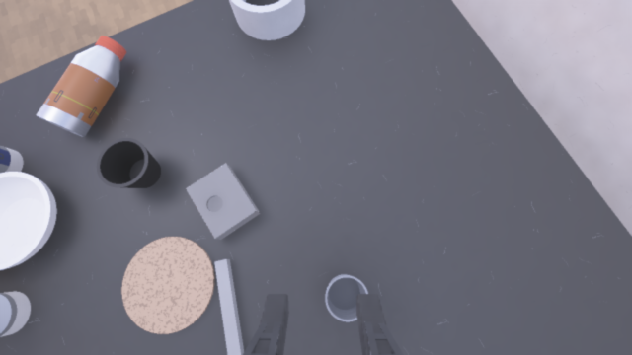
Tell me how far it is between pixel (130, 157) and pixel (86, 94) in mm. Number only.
86
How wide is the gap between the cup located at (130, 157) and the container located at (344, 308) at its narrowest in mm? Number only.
218
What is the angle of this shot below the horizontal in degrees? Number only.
75
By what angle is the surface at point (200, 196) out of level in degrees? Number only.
0
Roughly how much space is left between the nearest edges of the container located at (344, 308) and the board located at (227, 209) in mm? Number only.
105
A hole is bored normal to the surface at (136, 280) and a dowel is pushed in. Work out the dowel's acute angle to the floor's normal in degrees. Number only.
0
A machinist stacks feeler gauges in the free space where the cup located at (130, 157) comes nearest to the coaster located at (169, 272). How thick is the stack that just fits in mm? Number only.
61
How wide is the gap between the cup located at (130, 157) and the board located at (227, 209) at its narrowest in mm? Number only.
40
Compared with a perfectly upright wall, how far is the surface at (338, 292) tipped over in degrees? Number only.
90
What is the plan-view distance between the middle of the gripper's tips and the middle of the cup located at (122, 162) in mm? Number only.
240
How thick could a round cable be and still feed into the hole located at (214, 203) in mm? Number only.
18
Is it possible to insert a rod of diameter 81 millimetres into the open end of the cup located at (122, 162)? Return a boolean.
False
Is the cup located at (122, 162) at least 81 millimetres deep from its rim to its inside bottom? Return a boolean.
False
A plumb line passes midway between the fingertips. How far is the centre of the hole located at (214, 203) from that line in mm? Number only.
140
